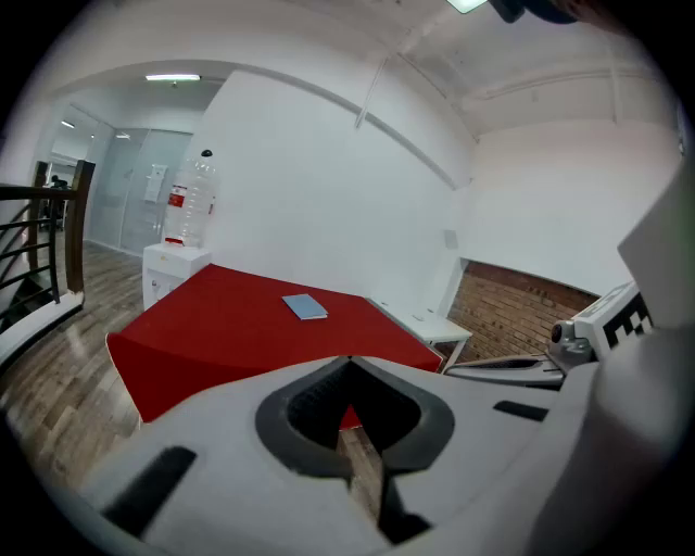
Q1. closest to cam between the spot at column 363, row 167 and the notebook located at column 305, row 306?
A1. the notebook located at column 305, row 306

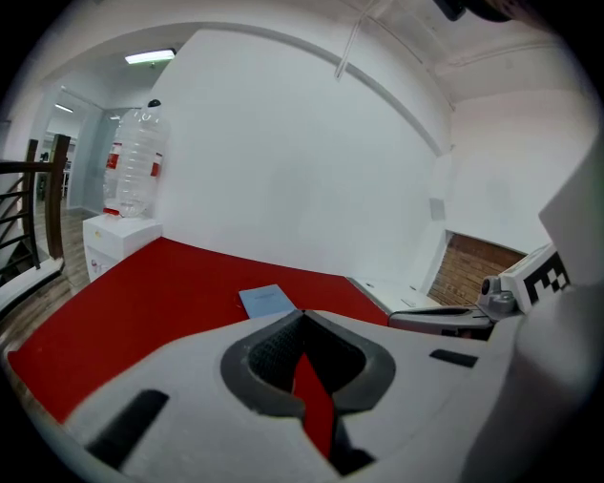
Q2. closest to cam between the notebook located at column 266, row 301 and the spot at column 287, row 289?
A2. the notebook located at column 266, row 301

